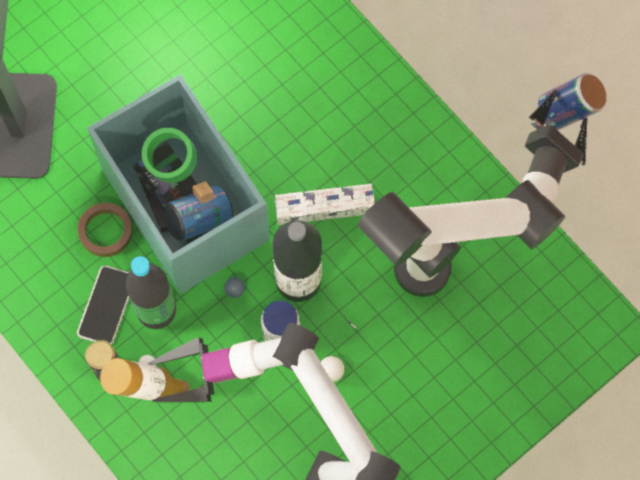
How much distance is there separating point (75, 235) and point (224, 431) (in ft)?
1.584

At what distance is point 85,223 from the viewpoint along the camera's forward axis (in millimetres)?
3036

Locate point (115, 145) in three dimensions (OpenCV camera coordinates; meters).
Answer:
(-0.389, -0.180, 3.007)

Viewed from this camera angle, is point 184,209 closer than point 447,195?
Yes

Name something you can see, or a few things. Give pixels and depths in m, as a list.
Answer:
- box [324, 204]: 3.032 m
- ball [234, 287]: 2.983 m

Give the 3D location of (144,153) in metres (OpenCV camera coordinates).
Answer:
(-0.323, -0.159, 2.906)

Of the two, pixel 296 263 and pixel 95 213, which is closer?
pixel 296 263

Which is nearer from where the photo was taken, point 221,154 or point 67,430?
point 221,154

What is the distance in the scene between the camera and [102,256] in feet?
9.960

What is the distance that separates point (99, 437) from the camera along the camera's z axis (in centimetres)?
293.5

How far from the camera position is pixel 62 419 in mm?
3688

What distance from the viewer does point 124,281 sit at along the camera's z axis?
301.7 centimetres

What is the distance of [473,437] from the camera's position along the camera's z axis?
2.939 m

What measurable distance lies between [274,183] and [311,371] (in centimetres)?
58.2

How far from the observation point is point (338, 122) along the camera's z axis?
10.258 ft

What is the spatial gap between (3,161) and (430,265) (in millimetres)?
877

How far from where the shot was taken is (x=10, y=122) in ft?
9.937

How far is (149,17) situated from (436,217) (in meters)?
0.919
